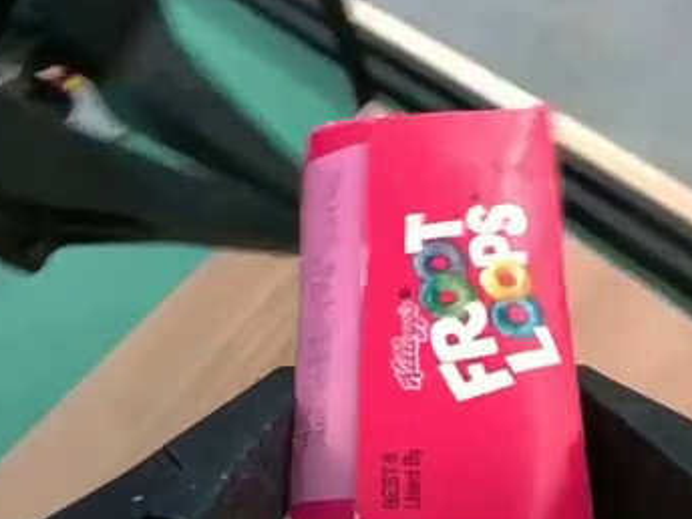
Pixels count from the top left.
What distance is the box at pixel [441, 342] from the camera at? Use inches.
3.5 in
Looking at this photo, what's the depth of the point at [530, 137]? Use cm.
10.4 cm
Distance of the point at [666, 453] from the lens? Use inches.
2.8 in
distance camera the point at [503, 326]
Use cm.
8.9 cm
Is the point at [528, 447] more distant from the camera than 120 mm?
no
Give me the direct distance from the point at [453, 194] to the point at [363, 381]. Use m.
0.032 m
